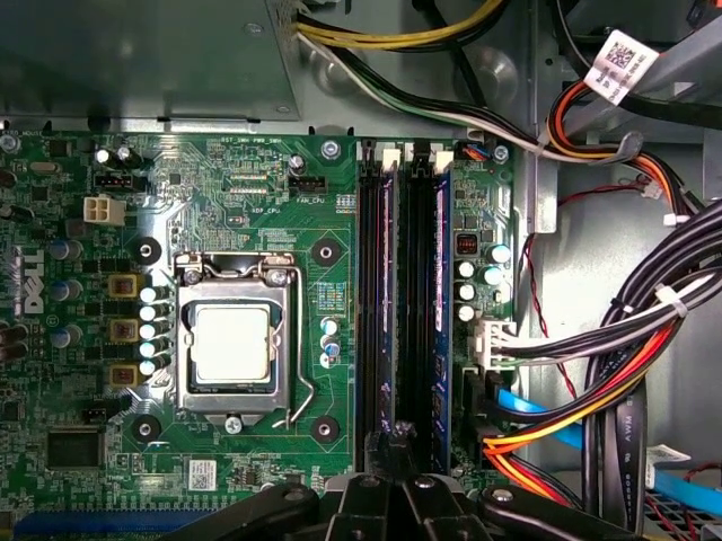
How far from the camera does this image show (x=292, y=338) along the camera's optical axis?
0.188 meters

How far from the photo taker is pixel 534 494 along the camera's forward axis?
0.105 m

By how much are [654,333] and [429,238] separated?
0.085m

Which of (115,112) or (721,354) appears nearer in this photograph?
(115,112)

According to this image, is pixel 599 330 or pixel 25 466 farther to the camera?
pixel 25 466

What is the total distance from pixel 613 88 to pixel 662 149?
107mm

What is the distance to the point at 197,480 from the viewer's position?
0.615ft

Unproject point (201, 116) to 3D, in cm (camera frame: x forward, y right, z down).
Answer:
(19.2, -6.9, -6.9)

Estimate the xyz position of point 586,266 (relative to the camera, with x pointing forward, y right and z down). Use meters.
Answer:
(0.212, 0.107, -0.004)

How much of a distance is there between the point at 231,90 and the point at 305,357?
0.359 ft

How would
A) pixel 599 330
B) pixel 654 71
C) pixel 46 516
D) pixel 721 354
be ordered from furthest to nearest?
pixel 721 354 > pixel 46 516 > pixel 599 330 > pixel 654 71

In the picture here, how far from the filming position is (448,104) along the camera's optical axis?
0.620 ft

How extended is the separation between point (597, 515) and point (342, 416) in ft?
0.324

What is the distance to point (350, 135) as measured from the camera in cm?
19.0

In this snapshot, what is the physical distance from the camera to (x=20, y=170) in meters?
0.184

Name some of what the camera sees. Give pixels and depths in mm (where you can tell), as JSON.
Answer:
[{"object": "processor socket", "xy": [231, 344], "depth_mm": 183}, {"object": "green motherboard", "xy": [227, 182], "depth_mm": 188}, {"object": "blue cable", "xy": [511, 400]}]

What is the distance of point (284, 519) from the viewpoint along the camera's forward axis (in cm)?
9.5

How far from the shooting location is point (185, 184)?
187 millimetres
